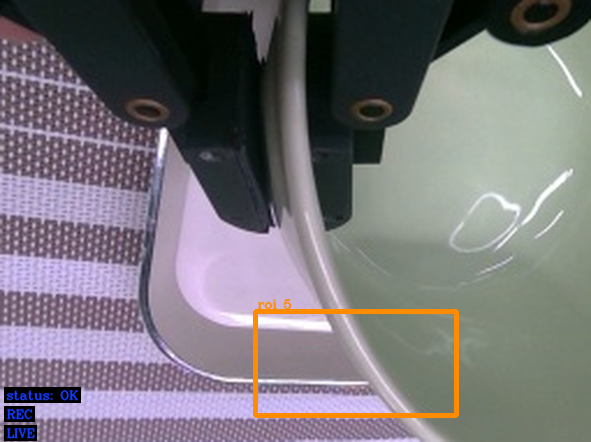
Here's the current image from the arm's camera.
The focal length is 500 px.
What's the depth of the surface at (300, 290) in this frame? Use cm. 15.8 centimetres
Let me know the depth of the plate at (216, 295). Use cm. 15.3 centimetres
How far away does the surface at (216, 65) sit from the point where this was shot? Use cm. 7.6 centimetres
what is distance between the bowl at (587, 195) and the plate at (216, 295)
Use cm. 12.5 centimetres
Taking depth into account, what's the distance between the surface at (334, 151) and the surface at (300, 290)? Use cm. 8.7 centimetres
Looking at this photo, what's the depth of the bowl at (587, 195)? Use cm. 16.2 centimetres
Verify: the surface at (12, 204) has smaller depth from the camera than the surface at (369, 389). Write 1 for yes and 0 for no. 1
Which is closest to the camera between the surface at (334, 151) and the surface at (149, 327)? The surface at (334, 151)
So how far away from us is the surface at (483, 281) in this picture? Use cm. 16.3 centimetres
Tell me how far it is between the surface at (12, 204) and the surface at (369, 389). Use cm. 13.4 centimetres
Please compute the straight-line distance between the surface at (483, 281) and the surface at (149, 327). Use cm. 10.5 centimetres
